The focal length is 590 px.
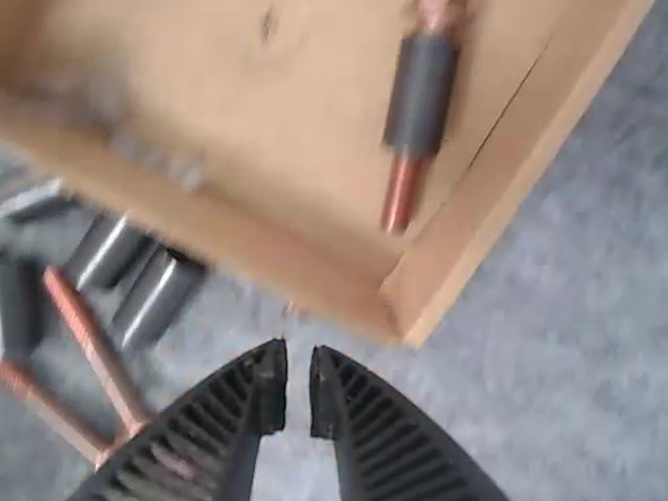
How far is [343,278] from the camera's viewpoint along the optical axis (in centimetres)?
20.4

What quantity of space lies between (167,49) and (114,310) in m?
0.097

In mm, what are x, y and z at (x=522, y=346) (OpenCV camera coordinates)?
(70, 36, 221)

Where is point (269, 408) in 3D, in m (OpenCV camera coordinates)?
(-0.013, 0.031, 0.115)

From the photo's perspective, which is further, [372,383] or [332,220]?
[332,220]

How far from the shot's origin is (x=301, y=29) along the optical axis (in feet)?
0.643

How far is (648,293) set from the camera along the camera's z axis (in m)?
0.214

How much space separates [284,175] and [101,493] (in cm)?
13.9

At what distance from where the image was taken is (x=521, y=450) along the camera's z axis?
23.2cm

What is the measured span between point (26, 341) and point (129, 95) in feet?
0.319

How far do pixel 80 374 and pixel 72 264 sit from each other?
48 mm

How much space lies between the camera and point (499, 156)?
186 mm

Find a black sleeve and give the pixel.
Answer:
[423,96]

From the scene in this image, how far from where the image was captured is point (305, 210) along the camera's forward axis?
0.211 m

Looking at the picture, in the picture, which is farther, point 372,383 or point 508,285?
point 508,285

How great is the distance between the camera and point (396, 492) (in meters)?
0.090

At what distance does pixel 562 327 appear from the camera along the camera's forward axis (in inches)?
8.61

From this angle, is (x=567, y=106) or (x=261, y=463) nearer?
(x=567, y=106)
